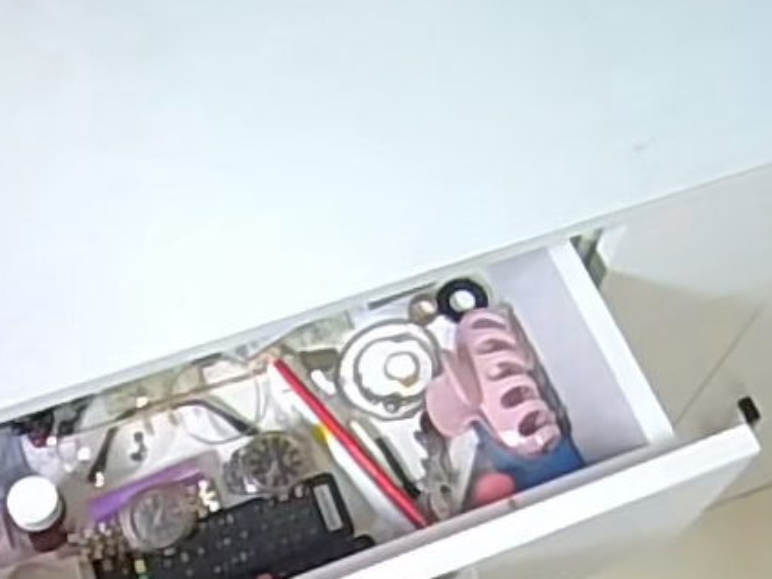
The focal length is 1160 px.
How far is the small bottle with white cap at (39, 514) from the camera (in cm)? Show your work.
Opposite edges: (38, 475), (39, 552)
Real size ≈ 4.5 cm
Size in pixels = sqrt((39 - 38)^2 + (552 - 475)^2) = 77 px
Distance from the camera = focal length * real size / size in pixels = 1160 * 4.5 / 77 = 67.8 cm
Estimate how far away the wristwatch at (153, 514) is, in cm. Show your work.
Opposite edges: (73, 547), (214, 491)
Real size ≈ 9.0 cm
Size in pixels = sqrt((214 - 73)^2 + (547 - 491)^2) = 152 px
Distance from the camera = focal length * real size / size in pixels = 1160 * 9.0 / 152 = 68.7 cm
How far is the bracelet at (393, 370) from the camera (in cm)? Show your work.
Opposite edges: (336, 368), (438, 368)
Real size ≈ 6.7 cm
Size in pixels = 438 - 336 = 102 px
Distance from the camera = focal length * real size / size in pixels = 1160 * 6.7 / 102 = 76.2 cm
